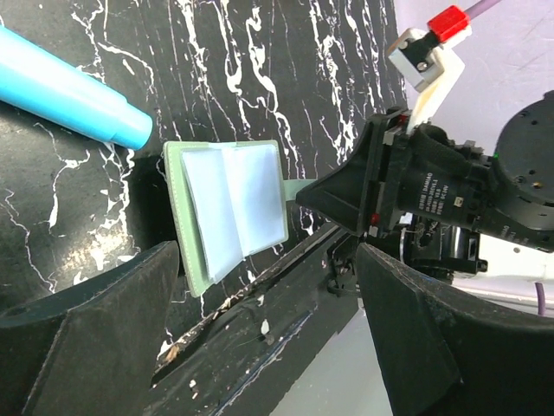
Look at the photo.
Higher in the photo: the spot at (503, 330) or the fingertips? the fingertips
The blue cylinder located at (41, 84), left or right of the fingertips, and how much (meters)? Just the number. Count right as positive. -0.113
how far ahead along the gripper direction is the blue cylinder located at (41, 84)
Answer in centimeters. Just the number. 7.3
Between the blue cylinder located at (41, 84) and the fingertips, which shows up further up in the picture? the blue cylinder located at (41, 84)
